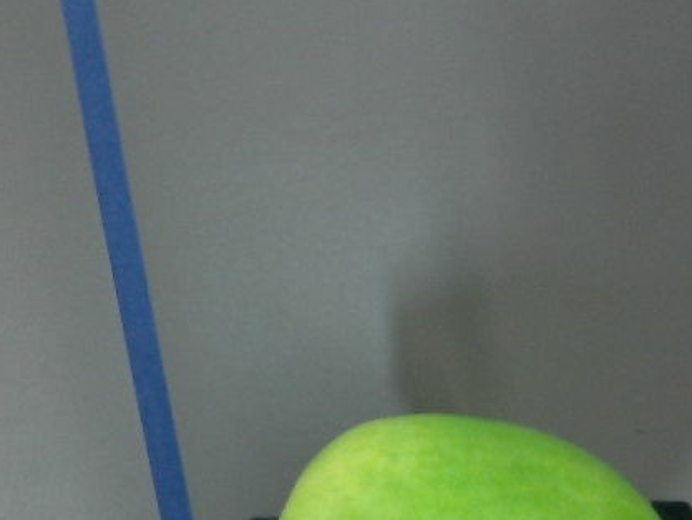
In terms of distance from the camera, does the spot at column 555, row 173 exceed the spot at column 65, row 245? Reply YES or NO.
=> NO.
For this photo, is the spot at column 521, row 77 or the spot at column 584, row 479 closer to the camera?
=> The spot at column 584, row 479.
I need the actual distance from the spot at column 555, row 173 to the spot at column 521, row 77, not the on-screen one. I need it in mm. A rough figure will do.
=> 25 millimetres.
